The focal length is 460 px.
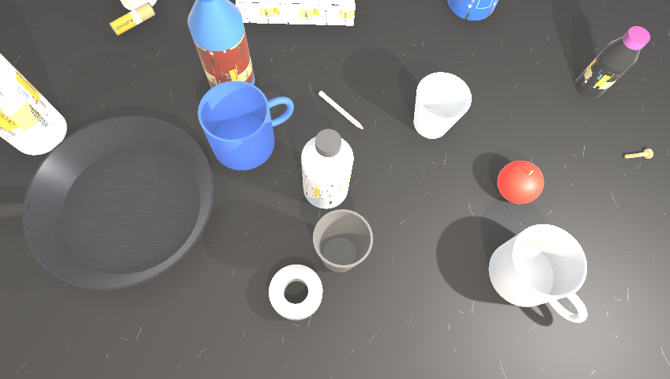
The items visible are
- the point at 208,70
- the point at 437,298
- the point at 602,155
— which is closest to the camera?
the point at 437,298

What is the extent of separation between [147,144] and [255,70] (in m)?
0.201

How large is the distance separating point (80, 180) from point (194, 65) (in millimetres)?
242

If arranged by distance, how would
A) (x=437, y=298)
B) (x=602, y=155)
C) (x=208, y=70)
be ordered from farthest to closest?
(x=602, y=155), (x=208, y=70), (x=437, y=298)

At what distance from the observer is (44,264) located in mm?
557

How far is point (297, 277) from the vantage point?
0.589 meters

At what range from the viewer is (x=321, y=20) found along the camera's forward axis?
754mm

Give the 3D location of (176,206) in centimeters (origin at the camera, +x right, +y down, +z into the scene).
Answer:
(-21.9, 2.3, 63.3)

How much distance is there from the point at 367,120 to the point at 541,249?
30.7 cm

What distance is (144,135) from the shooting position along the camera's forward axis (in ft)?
2.141

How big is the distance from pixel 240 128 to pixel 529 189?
1.368ft

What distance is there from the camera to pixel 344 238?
62.7 cm

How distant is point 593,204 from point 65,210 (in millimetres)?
745

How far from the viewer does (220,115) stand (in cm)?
66.4

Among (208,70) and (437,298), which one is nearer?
(437,298)

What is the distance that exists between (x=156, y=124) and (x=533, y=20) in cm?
63.9

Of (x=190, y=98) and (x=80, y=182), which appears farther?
(x=190, y=98)

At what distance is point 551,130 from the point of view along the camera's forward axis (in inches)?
27.83

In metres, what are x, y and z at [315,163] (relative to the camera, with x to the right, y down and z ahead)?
(-0.023, -0.030, 0.542)

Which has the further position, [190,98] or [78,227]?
[190,98]

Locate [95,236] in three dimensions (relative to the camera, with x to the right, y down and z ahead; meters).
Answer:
(-0.320, 0.063, 0.613)

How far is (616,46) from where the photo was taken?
645 millimetres

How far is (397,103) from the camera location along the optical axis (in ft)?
2.340
